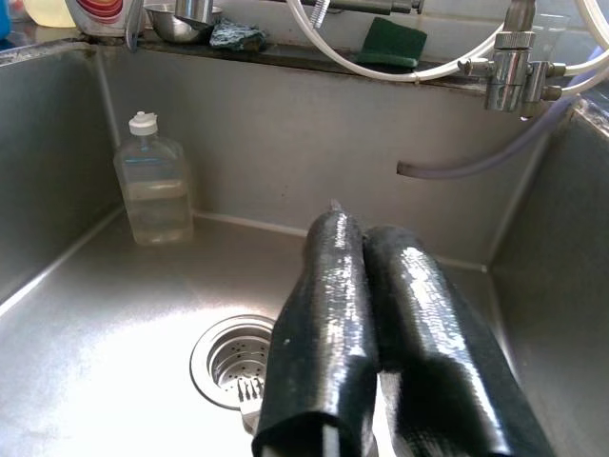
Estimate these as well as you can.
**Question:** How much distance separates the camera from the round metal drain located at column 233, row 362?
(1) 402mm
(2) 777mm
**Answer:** 1

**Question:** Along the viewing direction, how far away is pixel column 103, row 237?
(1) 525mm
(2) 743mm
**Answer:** 1

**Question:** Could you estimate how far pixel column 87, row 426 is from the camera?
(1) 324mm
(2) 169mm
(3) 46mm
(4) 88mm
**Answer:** 1

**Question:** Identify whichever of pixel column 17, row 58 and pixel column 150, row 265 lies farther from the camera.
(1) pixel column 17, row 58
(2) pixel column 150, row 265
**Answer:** 2

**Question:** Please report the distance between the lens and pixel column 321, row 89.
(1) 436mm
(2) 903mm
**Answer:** 1

